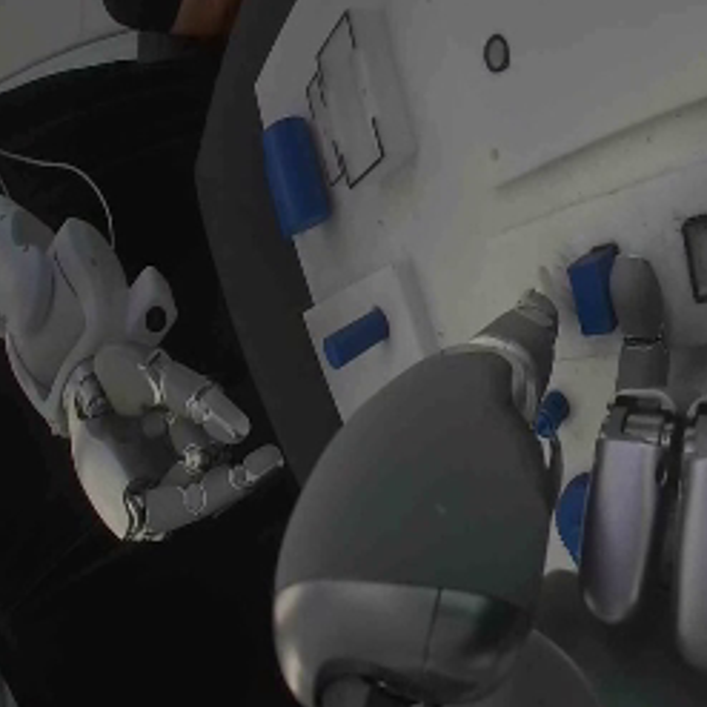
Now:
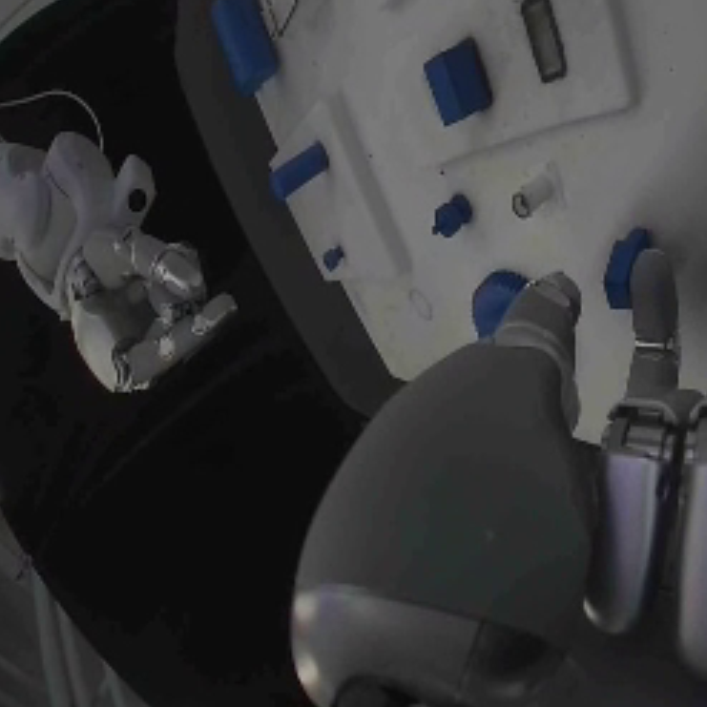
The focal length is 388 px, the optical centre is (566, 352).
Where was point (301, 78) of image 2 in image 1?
[360, 236]
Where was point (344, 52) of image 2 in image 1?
[426, 221]
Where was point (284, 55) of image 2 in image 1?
[340, 206]
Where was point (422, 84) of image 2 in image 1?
[539, 280]
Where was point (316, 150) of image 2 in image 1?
[375, 317]
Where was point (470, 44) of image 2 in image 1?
[612, 250]
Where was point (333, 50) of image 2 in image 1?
[410, 215]
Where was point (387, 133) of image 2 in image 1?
[472, 317]
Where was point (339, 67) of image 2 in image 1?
[415, 235]
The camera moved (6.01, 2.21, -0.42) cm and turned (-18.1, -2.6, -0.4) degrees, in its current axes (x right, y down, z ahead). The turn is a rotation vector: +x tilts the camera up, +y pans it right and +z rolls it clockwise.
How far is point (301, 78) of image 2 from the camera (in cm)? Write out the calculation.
Match in image 1: (360, 236)
Lens distortion: too large to triangulate
Depth by eye ≈ 20.6 cm
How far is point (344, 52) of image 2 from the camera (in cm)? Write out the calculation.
Match in image 1: (426, 221)
Lens distortion: too large to triangulate
Depth by eye ≈ 17.4 cm
